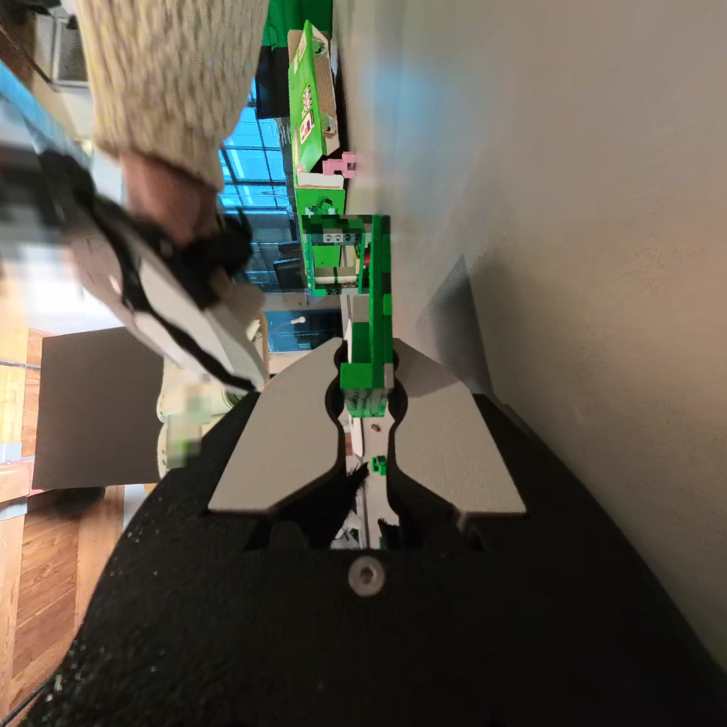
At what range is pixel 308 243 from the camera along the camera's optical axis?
25.4cm

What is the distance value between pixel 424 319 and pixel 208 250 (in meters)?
0.145

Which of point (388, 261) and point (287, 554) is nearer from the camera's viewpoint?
point (287, 554)

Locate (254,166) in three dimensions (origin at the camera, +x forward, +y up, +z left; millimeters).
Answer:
(4940, 3198, 1769)

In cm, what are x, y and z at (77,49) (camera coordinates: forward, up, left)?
(280.5, 288.9, 263.1)

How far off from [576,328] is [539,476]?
0.115 feet

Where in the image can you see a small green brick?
(379,464)

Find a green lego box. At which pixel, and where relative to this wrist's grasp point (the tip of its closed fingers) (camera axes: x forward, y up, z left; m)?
(309, 106), offset (0.272, 0.341, 0.075)

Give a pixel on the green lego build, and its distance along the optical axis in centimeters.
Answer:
[373,275], 10.3 centimeters

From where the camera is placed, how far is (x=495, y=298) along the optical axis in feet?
0.329

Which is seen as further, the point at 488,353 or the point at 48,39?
the point at 48,39

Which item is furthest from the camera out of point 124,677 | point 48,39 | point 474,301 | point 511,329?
point 48,39

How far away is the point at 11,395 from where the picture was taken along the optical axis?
7.783 feet

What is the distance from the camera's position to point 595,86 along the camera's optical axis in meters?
0.062

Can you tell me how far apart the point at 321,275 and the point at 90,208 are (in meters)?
0.168

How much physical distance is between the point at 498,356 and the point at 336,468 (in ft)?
0.214

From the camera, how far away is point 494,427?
0.083 meters

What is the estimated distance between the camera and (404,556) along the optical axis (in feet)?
0.170

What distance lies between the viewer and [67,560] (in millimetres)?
3097

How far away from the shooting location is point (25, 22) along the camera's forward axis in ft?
9.234
